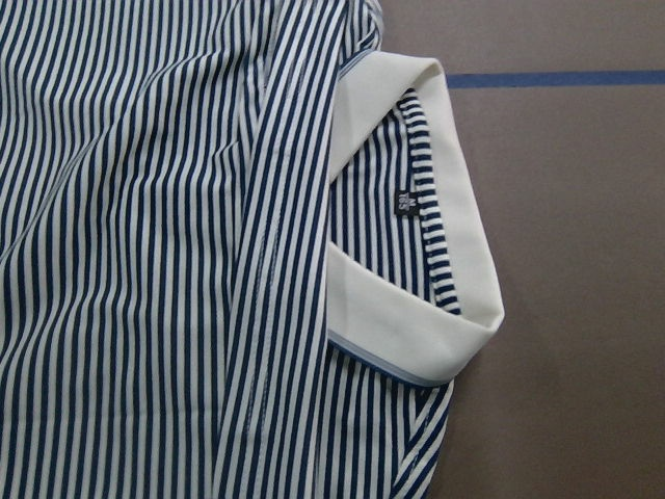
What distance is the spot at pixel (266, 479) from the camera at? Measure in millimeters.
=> Its depth is about 214 millimeters.
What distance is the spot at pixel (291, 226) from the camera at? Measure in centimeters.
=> It's roughly 24.2 centimeters from the lens.
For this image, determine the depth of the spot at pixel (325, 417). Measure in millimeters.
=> Roughly 228 millimeters from the viewpoint.
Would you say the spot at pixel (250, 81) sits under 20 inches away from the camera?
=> yes
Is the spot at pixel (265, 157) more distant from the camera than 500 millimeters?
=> no
